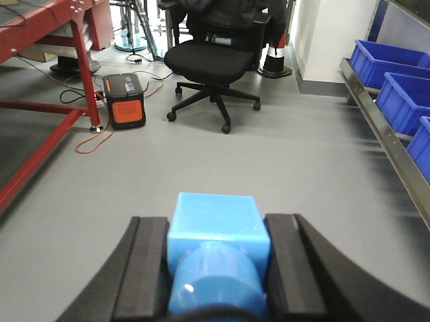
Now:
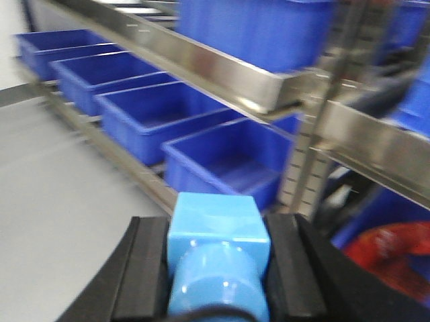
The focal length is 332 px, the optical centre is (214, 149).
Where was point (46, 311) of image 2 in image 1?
[99, 254]
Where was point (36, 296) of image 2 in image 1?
[91, 242]
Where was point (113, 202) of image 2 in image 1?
[154, 172]
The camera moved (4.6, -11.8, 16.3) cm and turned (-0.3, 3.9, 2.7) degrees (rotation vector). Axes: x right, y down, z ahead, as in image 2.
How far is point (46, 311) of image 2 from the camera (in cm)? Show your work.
In image 1: (99, 254)
Lens distortion: small
Without the rotation = (99, 254) rotated by (0.3, -3.9, -2.7) degrees = (78, 261)
Parallax in y = 261 - 311 = -50 px
Pixels from centre = 261 - 149 = 112 px
Depth = (focal length × move down - pixels from centre × move ahead) / parallax = (332 × (-11.8) - 112 × 16.3) / (-50) = (-3917.6 - 1825.6) / (-50) = -5743.2 / (-50) = 114.9 cm
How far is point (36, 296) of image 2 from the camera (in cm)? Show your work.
In image 1: (91, 242)
Lens distortion: small
Without the rotation = (91, 242) rotated by (0.3, -3.9, -2.7) degrees = (69, 249)
Parallax in y = 249 - 296 = -47 px
Pixels from centre = 249 - 149 = 100 px
Depth = (focal length × move down - pixels from centre × move ahead) / parallax = (332 × (-11.8) - 100 × 16.3) / (-47) = (-3917.6 - 1630) / (-47) = -5547.6 / (-47) = 118.0 cm
